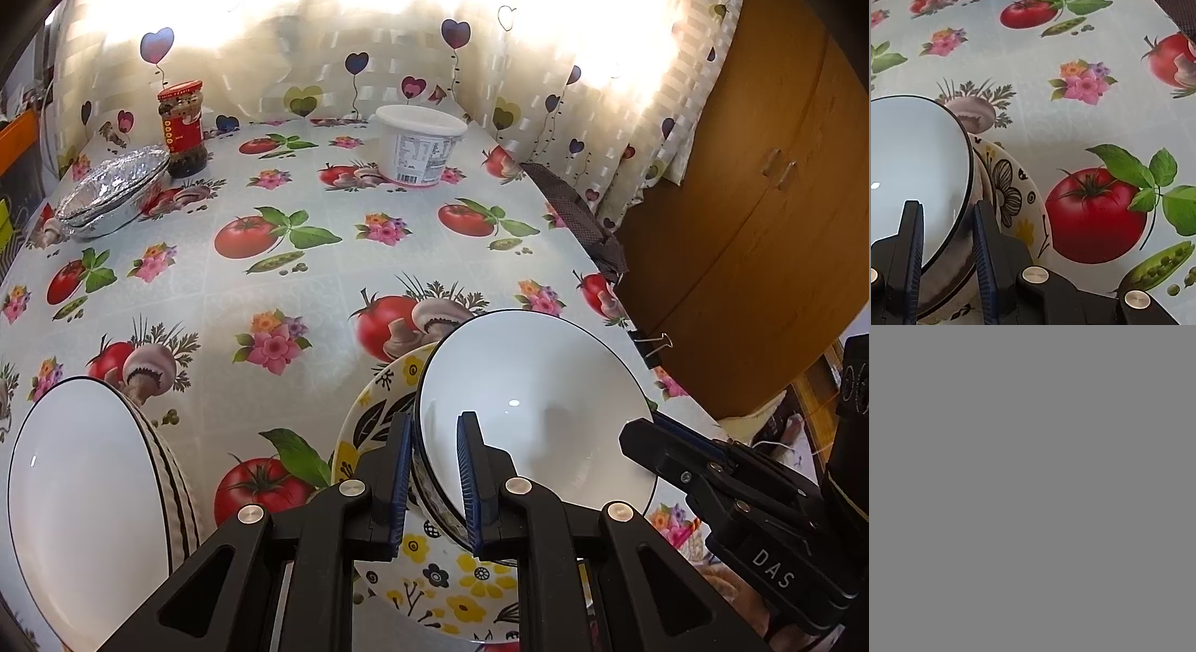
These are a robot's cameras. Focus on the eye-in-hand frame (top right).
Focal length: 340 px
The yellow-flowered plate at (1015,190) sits 18.4 centimeters from the camera.
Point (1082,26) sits 33.2 centimeters from the camera.
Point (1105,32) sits 32.0 centimeters from the camera.
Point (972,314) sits 18.2 centimeters from the camera.
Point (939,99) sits 30.5 centimeters from the camera.
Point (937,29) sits 38.2 centimeters from the camera.
